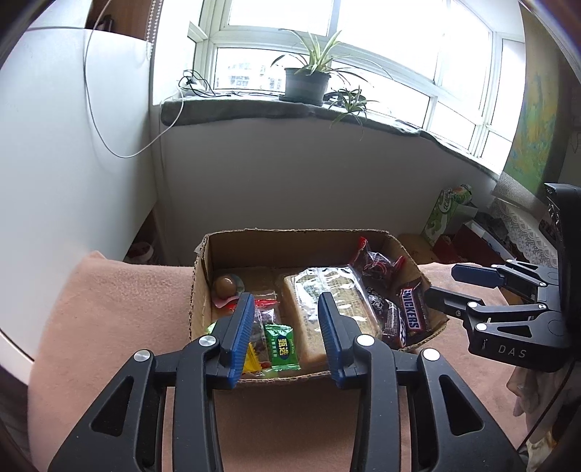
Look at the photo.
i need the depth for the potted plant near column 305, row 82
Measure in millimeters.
In this image, the depth of the potted plant near column 305, row 82 is roughly 541 mm.

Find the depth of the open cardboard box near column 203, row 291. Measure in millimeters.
The open cardboard box near column 203, row 291 sits 228 mm from the camera.

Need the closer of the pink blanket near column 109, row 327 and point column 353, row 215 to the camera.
When the pink blanket near column 109, row 327 and point column 353, row 215 are compared by distance to the camera, the closer is the pink blanket near column 109, row 327.

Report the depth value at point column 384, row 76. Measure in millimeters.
Judging by eye, point column 384, row 76 is 1078 mm from the camera.

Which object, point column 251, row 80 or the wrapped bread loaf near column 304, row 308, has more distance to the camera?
As for point column 251, row 80 and the wrapped bread loaf near column 304, row 308, the farther away is point column 251, row 80.

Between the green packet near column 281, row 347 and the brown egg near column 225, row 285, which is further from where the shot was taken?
Measured from the camera, the farther of the brown egg near column 225, row 285 and the green packet near column 281, row 347 is the brown egg.

